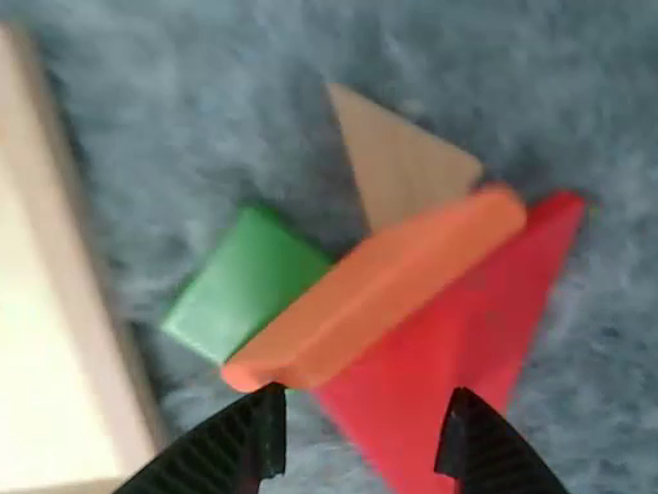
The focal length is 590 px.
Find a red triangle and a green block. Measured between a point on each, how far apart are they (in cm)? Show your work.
Red triangle: pixel (450, 352), depth ~ 13.3 cm
Green block: pixel (236, 287), depth ~ 13.0 cm
Difference across the image ~ 5.0 cm
Depth difference = 13.3 - 13.0 = 0.3 cm
Total distance = sqrt(difference across the image**2 + depth difference**2) = sqrt(5.0**2 + 0.3**2) = 5.0 cm
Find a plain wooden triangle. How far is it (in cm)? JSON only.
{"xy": [404, 161], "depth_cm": 12.0}
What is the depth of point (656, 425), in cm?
14.4
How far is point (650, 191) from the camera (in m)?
0.121
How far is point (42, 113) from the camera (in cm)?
11.8
